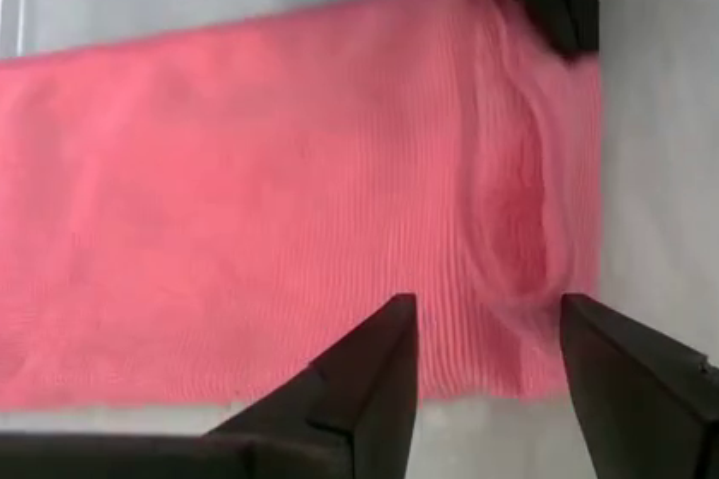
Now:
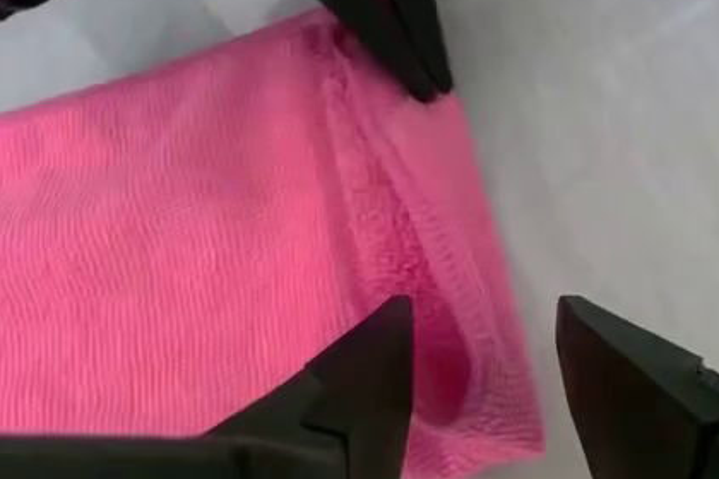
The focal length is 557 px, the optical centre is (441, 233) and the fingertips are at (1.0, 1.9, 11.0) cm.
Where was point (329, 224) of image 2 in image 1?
[461, 155]
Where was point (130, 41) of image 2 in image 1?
out of view
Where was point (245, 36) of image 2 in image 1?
out of view
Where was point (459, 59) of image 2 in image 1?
[609, 22]
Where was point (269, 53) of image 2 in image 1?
[433, 2]
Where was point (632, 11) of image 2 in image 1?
out of view
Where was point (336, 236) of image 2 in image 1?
[465, 165]
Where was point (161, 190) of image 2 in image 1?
[324, 110]
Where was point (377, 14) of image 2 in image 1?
out of view
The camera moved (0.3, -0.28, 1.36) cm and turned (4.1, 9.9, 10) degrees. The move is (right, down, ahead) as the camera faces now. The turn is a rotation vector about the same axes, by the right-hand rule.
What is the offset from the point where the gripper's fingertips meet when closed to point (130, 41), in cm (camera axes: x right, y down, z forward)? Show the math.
Same point in image 1: out of view, so can't triangulate
Depth by eye ≈ 18.4 cm
Right of the camera = (x − centre x) × depth ÷ focal length = (130 − 441) × 18.4 ÷ 557 = -10.3 cm
Down from the camera = (y − centre y) × depth ÷ focal length = (41 − 233) × 18.4 ÷ 557 = -6.3 cm
Offset = (right, down, depth) − fingertips = (-10.3, -6.3, 18.4) − (1.0, 1.9, 11.0) = (-11.3, -8.2, 7.4) cm
If I closed now, would that point be between the fingertips? no
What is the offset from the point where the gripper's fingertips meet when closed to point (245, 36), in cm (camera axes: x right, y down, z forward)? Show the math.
Same point in image 1: out of view, so can't triangulate
Depth by eye ≈ 17.3 cm
Right of the camera = (x − centre x) × depth ÷ focal length = (245 − 441) × 17.3 ÷ 557 = -6.1 cm
Down from the camera = (y − centre y) × depth ÷ focal length = (36 − 233) × 17.3 ÷ 557 = -6.1 cm
Offset = (right, down, depth) − fingertips = (-6.1, -6.1, 17.3) − (1.0, 1.9, 11.0) = (-7.1, -8.0, 6.3) cm
If I closed now, would that point be between the fingertips? no
